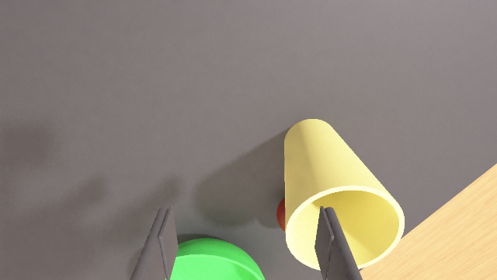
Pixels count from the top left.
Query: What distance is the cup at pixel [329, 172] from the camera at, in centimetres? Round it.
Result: 17 cm.
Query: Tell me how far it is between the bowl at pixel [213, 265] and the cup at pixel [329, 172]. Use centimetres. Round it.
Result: 23 cm.
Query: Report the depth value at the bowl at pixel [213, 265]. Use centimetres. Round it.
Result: 34 cm.
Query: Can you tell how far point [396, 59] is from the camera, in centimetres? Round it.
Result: 23 cm.
